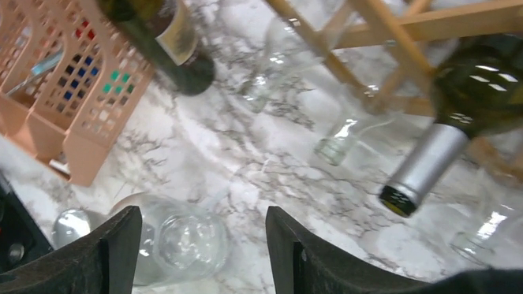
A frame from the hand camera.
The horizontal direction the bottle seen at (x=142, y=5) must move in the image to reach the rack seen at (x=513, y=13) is right.
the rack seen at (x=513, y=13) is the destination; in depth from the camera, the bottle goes closer
